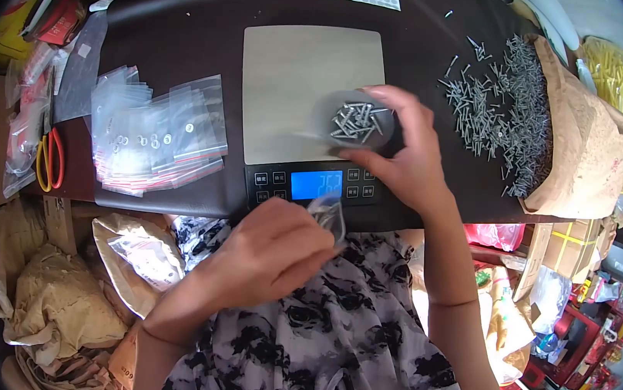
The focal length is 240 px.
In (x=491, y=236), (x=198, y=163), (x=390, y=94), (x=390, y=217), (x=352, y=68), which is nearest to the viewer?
(x=390, y=94)

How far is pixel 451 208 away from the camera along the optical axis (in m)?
0.218

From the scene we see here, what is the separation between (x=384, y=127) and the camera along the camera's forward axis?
226 mm

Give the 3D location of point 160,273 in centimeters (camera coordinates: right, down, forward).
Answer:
(-31.2, 16.1, 39.7)

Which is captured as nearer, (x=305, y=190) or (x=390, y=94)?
(x=390, y=94)

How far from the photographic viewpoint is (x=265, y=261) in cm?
15.5

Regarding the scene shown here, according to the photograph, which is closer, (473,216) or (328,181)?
(328,181)

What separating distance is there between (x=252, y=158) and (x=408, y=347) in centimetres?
26.5

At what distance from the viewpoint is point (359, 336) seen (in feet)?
0.725

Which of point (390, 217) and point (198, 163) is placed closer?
point (198, 163)

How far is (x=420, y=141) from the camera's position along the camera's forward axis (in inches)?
7.37

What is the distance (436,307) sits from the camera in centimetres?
28.5

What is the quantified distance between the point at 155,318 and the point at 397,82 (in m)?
0.445

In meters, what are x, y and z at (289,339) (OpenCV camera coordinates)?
(-0.022, 0.144, 0.205)

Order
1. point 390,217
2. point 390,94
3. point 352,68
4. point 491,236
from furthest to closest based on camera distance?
point 491,236
point 390,217
point 352,68
point 390,94

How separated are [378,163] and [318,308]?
0.596ft

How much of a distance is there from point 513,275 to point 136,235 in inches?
40.36

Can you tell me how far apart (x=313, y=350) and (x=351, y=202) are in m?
0.179

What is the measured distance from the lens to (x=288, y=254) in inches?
6.06

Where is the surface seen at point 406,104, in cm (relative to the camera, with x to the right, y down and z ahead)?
(8.0, -7.7, 18.0)

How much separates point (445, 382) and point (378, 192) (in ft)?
0.787

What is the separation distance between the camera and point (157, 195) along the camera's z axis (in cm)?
26.5

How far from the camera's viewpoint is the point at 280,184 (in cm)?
26.7
